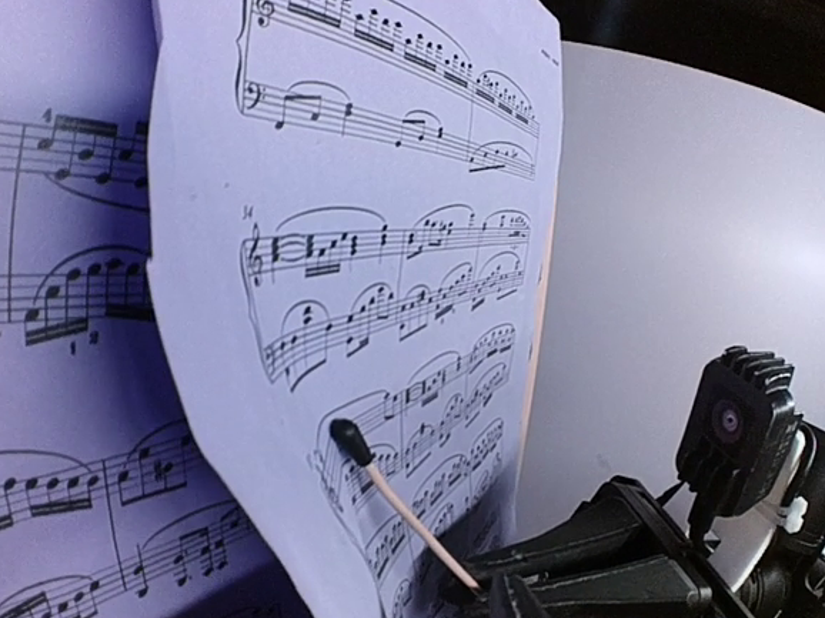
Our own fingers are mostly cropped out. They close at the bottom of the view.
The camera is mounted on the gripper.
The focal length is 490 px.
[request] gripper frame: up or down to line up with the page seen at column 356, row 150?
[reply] In the tool frame, pointing straight at the page seen at column 356, row 150 requires the gripper to move up.
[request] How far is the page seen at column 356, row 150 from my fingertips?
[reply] From the fingertips, the distance to the page seen at column 356, row 150 comes to 9.4 centimetres.
